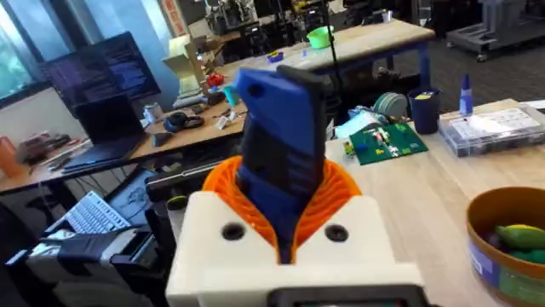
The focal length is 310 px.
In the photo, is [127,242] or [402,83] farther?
[402,83]

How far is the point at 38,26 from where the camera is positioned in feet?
9.03

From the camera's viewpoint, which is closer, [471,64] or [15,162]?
[15,162]

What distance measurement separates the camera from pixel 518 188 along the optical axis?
437mm

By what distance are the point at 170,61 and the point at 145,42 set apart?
1.01 meters

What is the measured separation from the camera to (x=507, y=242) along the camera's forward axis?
1.327ft

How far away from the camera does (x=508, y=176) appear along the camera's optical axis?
59.3cm

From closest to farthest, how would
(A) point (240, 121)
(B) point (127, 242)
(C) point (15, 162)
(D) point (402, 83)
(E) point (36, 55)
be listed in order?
(B) point (127, 242) < (A) point (240, 121) < (C) point (15, 162) < (D) point (402, 83) < (E) point (36, 55)

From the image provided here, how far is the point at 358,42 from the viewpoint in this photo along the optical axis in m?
2.33

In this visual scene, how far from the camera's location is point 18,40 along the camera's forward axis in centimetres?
256.8

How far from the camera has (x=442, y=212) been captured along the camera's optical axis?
56.0cm

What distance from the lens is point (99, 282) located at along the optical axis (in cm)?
42.5

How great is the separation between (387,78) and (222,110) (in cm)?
129.6

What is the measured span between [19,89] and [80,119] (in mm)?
895

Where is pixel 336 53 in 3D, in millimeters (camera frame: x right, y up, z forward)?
(426, 673, 2194)

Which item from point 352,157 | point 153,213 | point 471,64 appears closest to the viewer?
point 153,213

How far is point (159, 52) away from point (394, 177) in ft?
9.79

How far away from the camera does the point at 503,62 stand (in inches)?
120.17

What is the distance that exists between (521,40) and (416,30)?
1.80 meters

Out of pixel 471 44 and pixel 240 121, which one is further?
pixel 471 44

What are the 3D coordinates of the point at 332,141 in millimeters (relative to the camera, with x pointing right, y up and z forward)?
(161, 20, 892)

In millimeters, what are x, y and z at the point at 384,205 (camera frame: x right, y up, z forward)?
(214, -111, 615)

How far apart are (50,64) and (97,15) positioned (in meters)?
1.51
